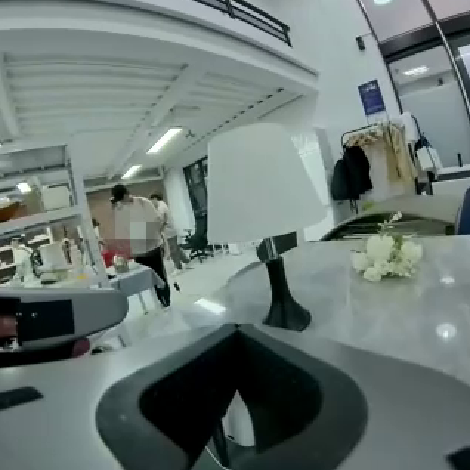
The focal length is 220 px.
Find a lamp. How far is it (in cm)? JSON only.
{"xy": [262, 195], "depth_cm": 32.5}
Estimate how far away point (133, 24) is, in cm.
132.2
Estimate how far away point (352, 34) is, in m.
2.498
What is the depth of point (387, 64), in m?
2.444
